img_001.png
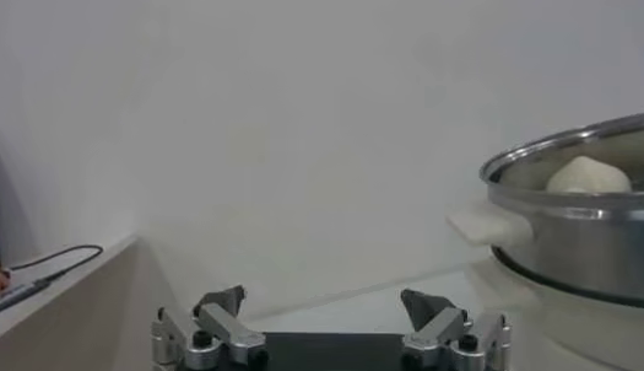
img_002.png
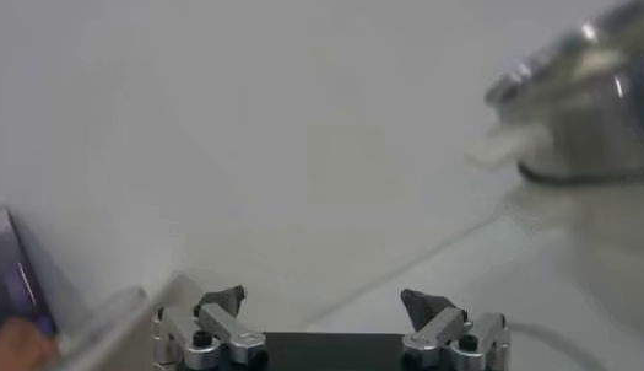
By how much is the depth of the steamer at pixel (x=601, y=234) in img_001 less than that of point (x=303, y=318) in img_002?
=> 17.5 inches
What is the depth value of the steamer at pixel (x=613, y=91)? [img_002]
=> about 9.0 inches
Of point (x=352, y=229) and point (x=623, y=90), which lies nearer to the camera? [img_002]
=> point (x=623, y=90)
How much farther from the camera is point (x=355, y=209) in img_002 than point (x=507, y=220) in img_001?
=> 13.8 inches
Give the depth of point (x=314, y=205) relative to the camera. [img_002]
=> about 26.1 inches
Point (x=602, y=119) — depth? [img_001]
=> about 24.6 inches
